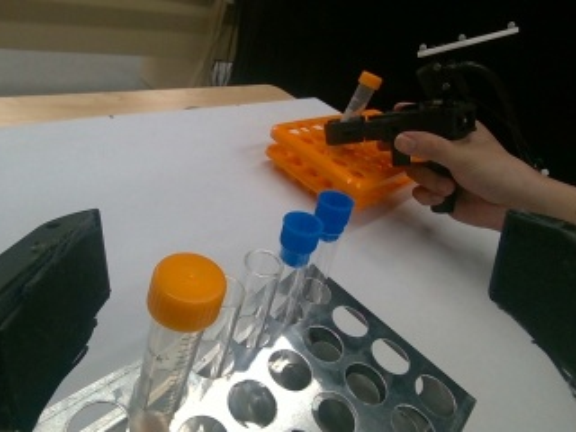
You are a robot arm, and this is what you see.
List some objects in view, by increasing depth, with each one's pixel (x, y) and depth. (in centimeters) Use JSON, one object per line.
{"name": "clear glass test tube", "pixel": [186, 292], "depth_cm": 10.3}
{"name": "blue-capped test tube", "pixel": [301, 231], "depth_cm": 15.4}
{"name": "metal test tube rack", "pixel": [339, 368], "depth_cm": 16.7}
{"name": "blue-capped test tube", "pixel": [333, 207], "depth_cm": 17.0}
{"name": "clear glass test tube", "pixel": [326, 251], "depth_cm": 18.6}

